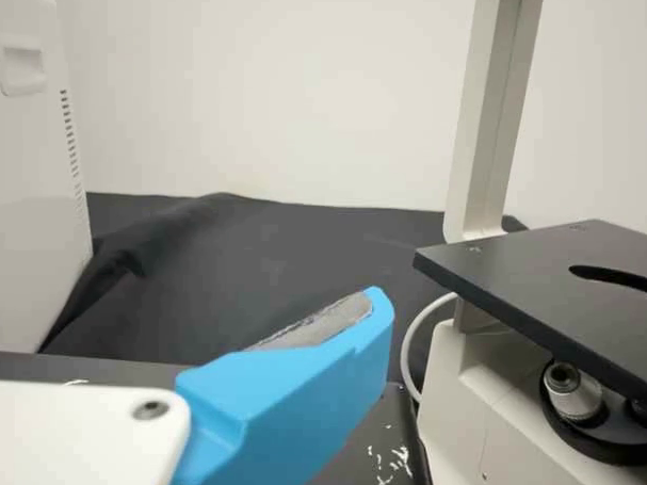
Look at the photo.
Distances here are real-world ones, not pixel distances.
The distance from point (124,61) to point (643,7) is 1.047 metres.
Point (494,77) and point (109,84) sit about 0.967 metres from each other.
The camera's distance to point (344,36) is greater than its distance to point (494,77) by 0.642 metres.
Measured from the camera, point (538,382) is 0.305 metres away.
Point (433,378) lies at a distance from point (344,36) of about 0.812 metres.
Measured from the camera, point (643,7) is 0.876 metres away.
